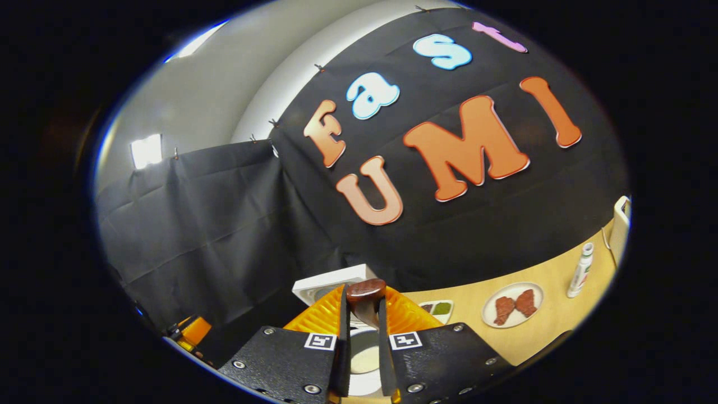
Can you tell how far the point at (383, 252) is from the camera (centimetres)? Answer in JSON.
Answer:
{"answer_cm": 86.4}
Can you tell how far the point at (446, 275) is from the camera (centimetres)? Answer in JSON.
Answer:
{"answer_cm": 70.0}
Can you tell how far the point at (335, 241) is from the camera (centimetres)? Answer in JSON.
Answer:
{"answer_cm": 102.1}
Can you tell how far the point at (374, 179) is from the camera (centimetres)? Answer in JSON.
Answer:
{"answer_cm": 74.2}
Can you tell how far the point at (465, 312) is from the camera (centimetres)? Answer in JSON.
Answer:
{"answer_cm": 42.2}
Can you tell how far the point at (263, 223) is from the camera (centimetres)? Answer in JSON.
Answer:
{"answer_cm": 79.5}
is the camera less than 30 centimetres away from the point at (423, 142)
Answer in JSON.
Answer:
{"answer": false}
